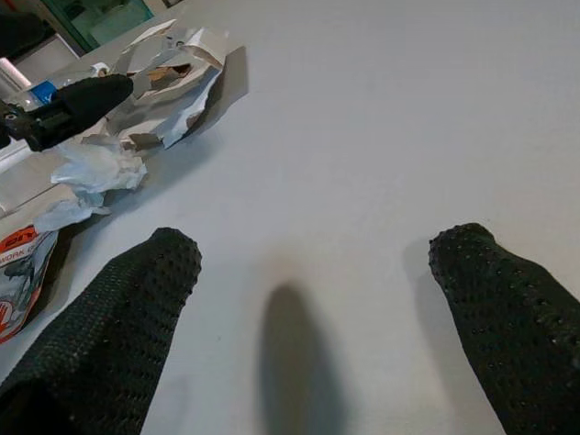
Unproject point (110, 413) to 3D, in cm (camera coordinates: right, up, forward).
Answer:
(-3.0, -3.2, 6.1)

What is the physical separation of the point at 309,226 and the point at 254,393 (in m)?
0.063

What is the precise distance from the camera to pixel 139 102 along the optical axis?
11.95 inches

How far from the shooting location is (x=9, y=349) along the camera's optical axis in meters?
0.195

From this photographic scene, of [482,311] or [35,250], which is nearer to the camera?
[482,311]

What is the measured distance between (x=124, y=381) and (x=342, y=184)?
109 mm

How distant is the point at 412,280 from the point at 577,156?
0.065 meters

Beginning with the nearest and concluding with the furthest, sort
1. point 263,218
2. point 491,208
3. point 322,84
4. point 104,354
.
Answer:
point 104,354
point 491,208
point 263,218
point 322,84

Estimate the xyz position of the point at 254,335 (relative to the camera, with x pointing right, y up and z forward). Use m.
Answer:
(-0.012, -0.039, 0.122)

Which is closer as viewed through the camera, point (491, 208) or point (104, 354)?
point (104, 354)

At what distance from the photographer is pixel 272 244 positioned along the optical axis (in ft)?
0.480

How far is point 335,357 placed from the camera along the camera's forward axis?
0.106m

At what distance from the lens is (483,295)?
77 millimetres

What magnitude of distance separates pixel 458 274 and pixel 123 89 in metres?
0.214

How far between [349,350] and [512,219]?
2.47 inches

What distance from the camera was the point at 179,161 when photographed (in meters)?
0.246

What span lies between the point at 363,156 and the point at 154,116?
189 millimetres

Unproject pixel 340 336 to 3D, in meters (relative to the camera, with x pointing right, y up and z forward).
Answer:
(0.015, -0.035, 0.109)

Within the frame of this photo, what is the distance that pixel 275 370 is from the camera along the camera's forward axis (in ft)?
0.369

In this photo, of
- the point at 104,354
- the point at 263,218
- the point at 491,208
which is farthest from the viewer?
the point at 263,218

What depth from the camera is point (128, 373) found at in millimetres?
66

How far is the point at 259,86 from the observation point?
0.259 m

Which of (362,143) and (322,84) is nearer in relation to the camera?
(362,143)
